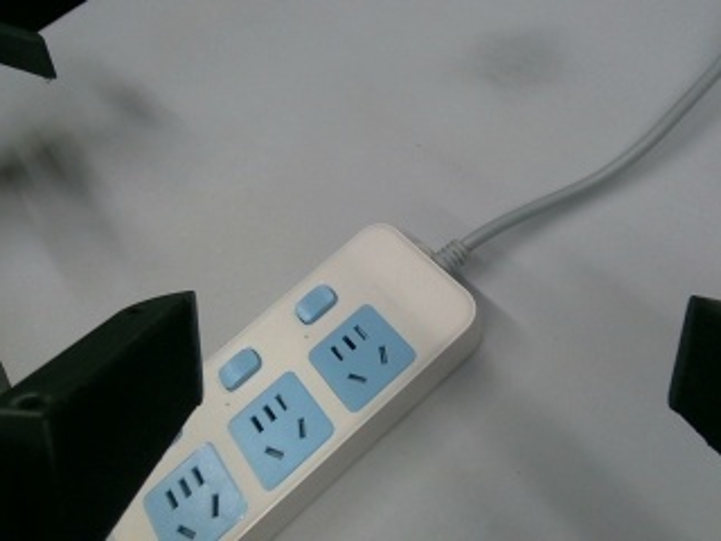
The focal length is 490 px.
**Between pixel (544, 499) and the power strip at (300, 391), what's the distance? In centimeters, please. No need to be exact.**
10 centimeters

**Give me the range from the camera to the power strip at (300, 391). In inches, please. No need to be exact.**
8 inches

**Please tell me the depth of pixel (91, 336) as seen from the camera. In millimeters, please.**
77 millimeters

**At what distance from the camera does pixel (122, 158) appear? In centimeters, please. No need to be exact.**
36 centimeters

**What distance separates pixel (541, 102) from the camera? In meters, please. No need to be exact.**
0.27 meters

